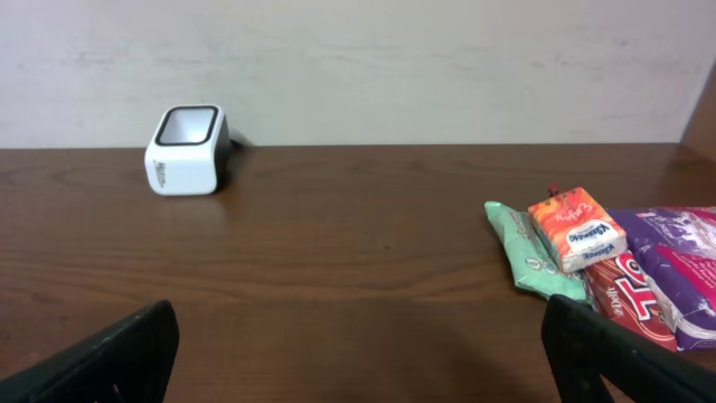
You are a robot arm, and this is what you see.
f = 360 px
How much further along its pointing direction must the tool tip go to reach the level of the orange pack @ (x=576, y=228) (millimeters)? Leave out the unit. 205
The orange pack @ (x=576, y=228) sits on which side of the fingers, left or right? right
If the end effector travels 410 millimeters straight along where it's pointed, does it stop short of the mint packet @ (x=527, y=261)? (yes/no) no
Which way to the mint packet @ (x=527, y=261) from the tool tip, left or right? right
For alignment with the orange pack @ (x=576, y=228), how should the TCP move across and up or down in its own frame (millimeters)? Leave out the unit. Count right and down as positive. [192, 82]
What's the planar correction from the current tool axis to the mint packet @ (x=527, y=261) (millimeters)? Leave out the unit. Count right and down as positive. [151, 111]
